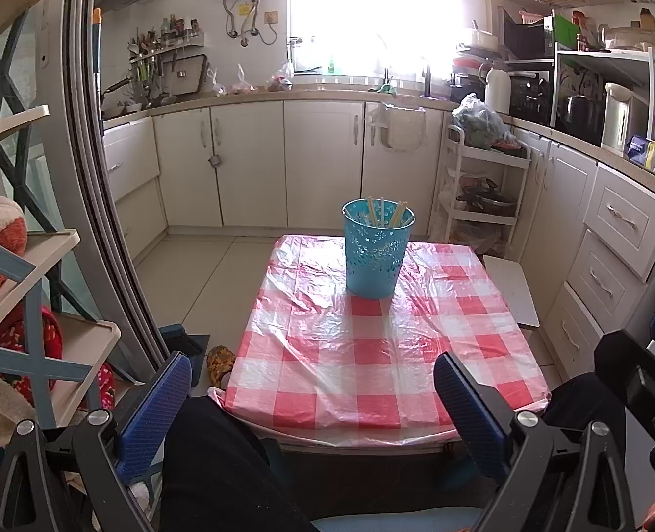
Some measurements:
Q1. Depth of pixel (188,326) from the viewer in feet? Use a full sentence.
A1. The distance from the camera to pixel (188,326) comes out to 3.5 feet.

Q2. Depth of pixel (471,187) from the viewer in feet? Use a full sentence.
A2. The distance from the camera to pixel (471,187) comes out to 4.1 feet.

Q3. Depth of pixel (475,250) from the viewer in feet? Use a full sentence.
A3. The distance from the camera to pixel (475,250) comes out to 4.3 feet.

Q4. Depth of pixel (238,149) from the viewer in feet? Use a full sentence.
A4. The distance from the camera to pixel (238,149) comes out to 4.5 feet.

